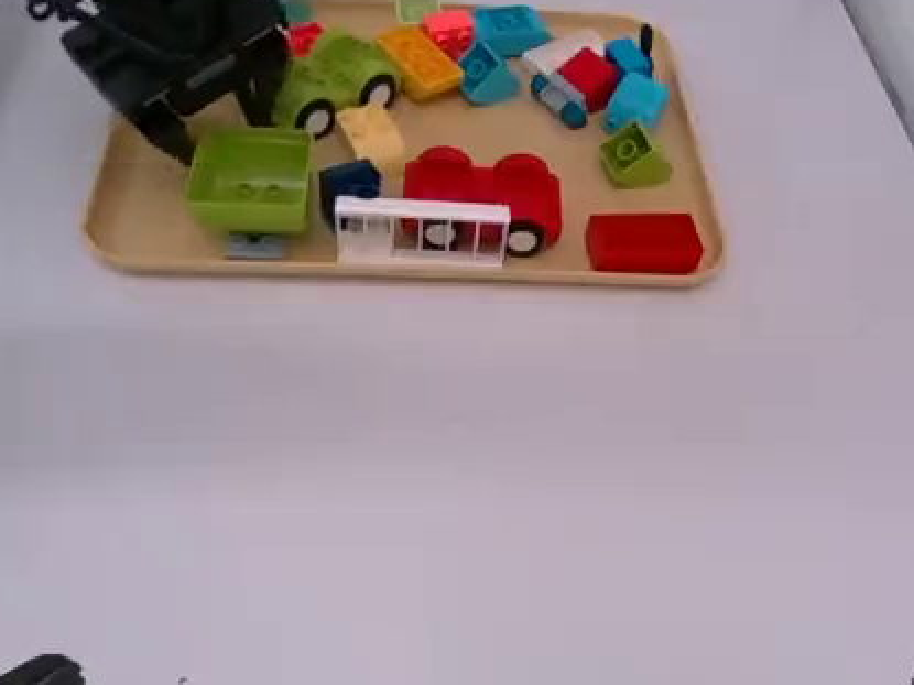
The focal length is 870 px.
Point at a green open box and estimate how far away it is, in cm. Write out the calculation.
Pixel: (247, 181)
Edge pixels: (188, 181), (309, 181)
Size in the image = 309 - 188 = 121 px
Real size ≈ 6.7 cm
Depth = focal length × real size / size in the image = 870 × 6.7 / 121 = 48.2 cm
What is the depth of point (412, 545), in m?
0.412
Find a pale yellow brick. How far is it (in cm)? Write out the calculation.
Pixel: (371, 135)
Edge pixels: (354, 155), (400, 129)
Size in the image = √((400 - 354)² + (155 - 129)²) = 53 px
Real size ≈ 3.5 cm
Depth = focal length × real size / size in the image = 870 × 3.5 / 53 = 57.5 cm
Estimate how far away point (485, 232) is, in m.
0.497
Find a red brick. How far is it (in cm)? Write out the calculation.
Pixel: (642, 241)
Edge pixels: (586, 244), (701, 244)
Size in the image = 701 - 586 = 115 px
Real size ≈ 6.8 cm
Depth = focal length × real size / size in the image = 870 × 6.8 / 115 = 51.4 cm
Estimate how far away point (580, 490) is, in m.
0.439
